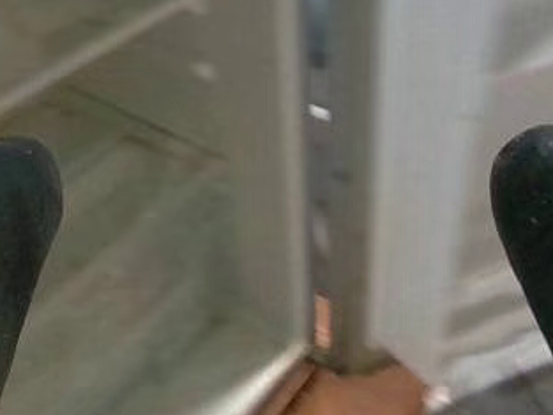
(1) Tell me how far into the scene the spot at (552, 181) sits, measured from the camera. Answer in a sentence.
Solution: The camera is 89 millimeters from the spot at (552, 181).
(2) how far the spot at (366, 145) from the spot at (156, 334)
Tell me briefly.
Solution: Somewhere around 308 millimeters.
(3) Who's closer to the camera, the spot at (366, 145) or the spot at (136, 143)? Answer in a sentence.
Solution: Pretty sure it's the spot at (366, 145).
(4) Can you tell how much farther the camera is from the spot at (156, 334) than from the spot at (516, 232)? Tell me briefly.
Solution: 628 millimeters behind.
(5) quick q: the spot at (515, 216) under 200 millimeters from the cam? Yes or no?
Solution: Yes.
